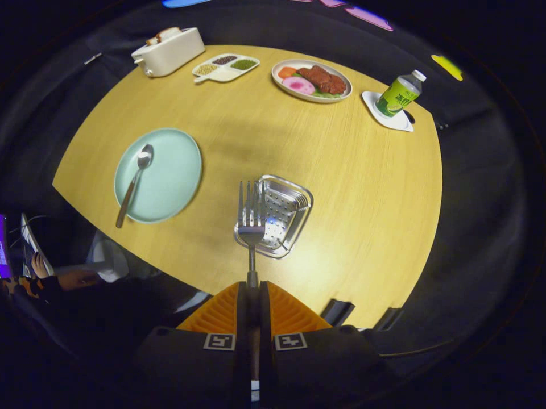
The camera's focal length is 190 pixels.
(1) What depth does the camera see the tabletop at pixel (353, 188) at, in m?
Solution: 0.324 m
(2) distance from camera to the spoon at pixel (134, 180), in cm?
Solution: 29.9 cm
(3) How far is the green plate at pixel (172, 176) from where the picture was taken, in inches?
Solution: 12.5 in
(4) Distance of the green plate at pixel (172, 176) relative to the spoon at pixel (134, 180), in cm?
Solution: 8.7 cm
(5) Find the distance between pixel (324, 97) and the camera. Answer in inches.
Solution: 13.7 in
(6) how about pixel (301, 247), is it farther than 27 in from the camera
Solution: no
